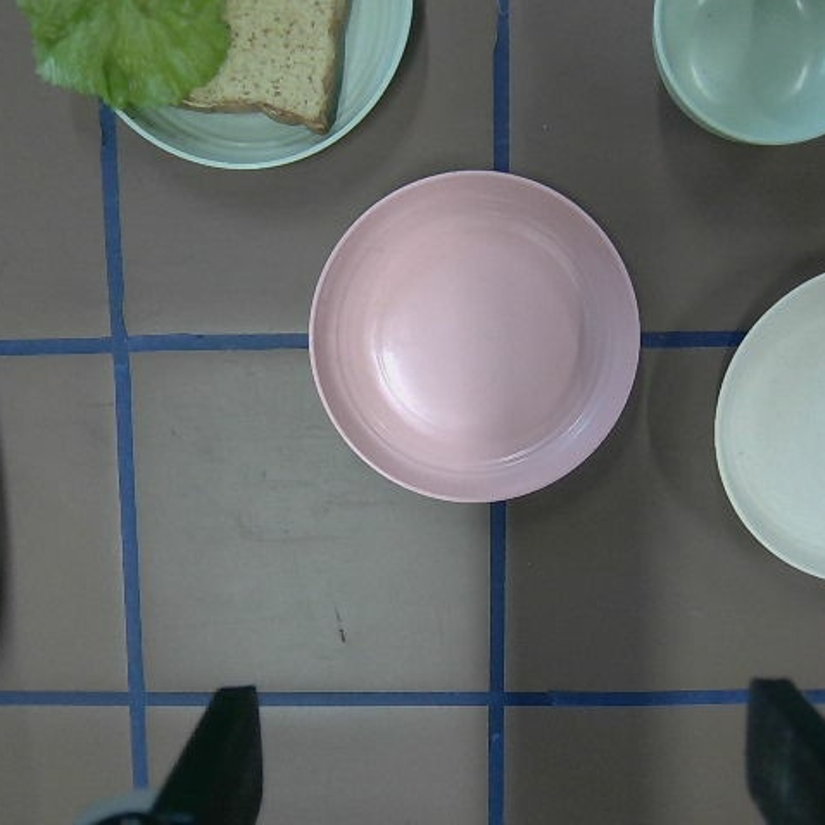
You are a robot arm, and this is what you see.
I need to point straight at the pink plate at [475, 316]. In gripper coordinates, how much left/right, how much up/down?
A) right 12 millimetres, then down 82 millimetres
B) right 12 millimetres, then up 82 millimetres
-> B
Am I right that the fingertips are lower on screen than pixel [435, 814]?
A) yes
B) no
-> B
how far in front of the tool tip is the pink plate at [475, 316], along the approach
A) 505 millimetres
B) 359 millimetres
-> B
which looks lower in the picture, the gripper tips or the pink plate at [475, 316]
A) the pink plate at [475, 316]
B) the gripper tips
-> B
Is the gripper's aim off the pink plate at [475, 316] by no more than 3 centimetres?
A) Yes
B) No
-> B
